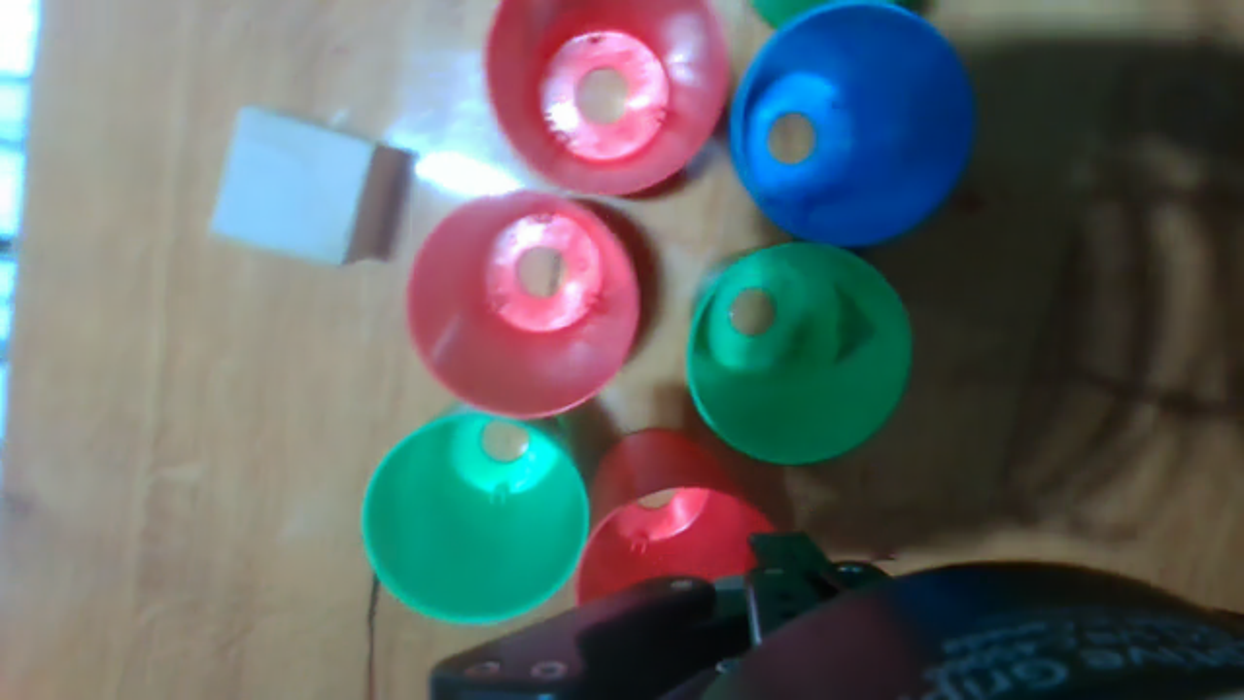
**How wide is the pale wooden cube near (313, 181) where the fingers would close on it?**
0.047m

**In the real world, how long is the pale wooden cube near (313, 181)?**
0.072m

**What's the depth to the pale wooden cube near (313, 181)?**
0.319m

